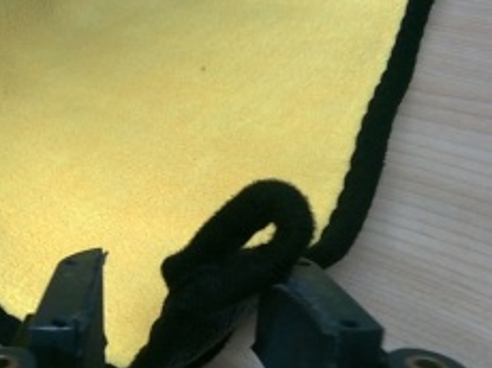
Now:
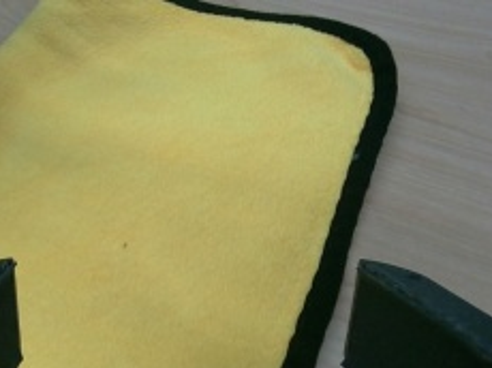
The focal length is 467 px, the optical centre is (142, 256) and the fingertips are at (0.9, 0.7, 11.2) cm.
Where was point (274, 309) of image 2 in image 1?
[346, 100]
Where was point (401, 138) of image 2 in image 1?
out of view
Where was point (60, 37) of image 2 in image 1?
out of view
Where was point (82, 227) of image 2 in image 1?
[161, 59]
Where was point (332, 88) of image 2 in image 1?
out of view
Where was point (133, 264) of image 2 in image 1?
[213, 81]
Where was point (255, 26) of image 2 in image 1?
out of view
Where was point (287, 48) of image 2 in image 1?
out of view
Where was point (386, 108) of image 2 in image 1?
out of view
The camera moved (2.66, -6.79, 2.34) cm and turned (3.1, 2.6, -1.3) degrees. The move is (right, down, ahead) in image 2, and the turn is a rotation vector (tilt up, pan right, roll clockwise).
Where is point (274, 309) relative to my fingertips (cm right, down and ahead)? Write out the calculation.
Match in image 1: (346, 100)
Lens distortion: small
Corrected for the turn = (346, 100) rotated by (-3.1, -2.6, 1.3) degrees = (321, 134)
Parallax in y = 134 - 309 = -175 px
Pixels from centre = 134 - 256 = -122 px
Depth = (focal length * move down - pixels from centre * move ahead) / parallax = (467 * (-6.79) - (-122) * 2.34) / (-175) = (-3170.93 - (-285.48)) / (-175) = -2885.45 / (-175) = 16.5 cm
Right of the camera = (x - centre x) * depth / focal length = (274 - 142) * 16.5 / 467 = 4.7 cm
Down from the camera = (y - centre y) * depth / focal length = (309 - 256) * 16.5 / 467 = 1.9 cm
From the fingertips = (right, down, depth) - fingertips = (4.7, 1.9, 16.5) - (0.9, 0.7, 11.2) = (3.8, 1.2, 5.3) cm
If I closed now, would that point be between the fingertips? no
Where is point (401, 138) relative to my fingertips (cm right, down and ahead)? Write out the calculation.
Match in image 1: out of view, so can't triangulate
Estimated depth ~ 20.9 cm
Right of the camera = (x - centre x) * depth / focal length = (401 - 142) * 20.9 / 467 = 11.6 cm
Down from the camera = (y - centre y) * depth / focal length = (138 - 256) * 20.9 / 467 = -5.3 cm
From the fingertips = (right, down, depth) - fingertips = (11.6, -5.3, 20.9) - (0.9, 0.7, 11.2) = (10.7, -6.0, 9.7) cm
If I closed now, would that point be between the fingertips? no
